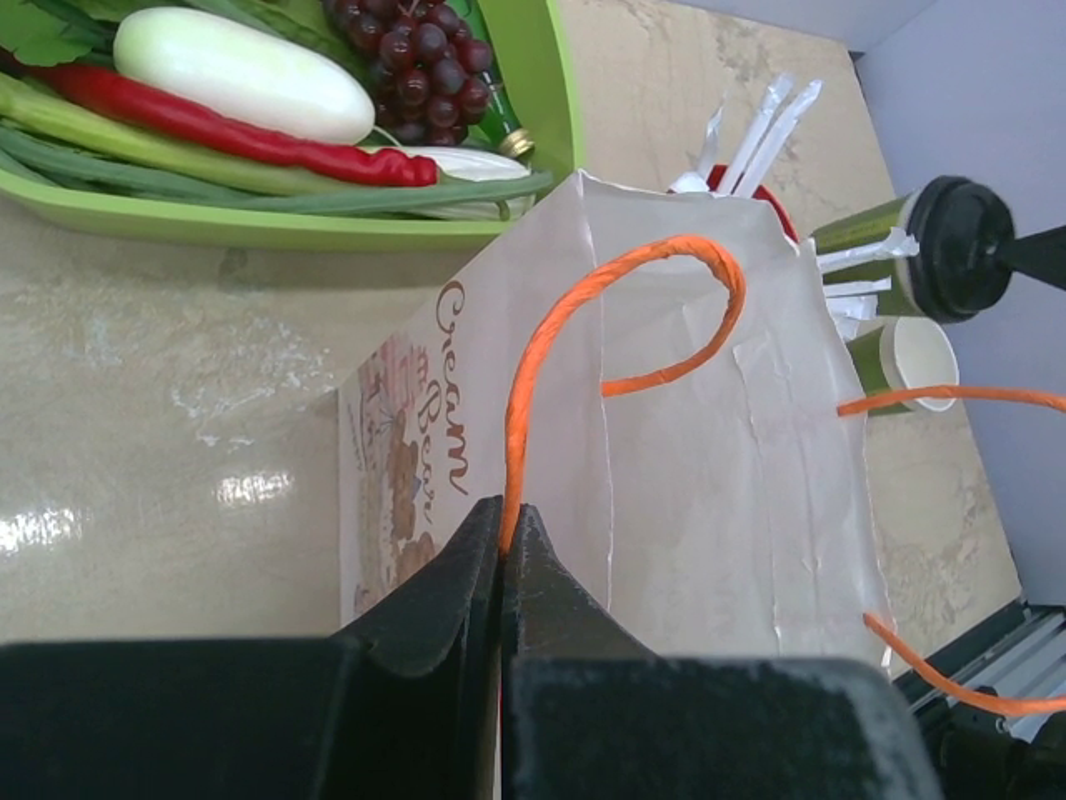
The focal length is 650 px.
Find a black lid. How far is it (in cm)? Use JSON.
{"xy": [960, 224], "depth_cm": 39.0}
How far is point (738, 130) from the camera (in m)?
0.67
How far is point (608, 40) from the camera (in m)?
0.60
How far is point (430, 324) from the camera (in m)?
0.25
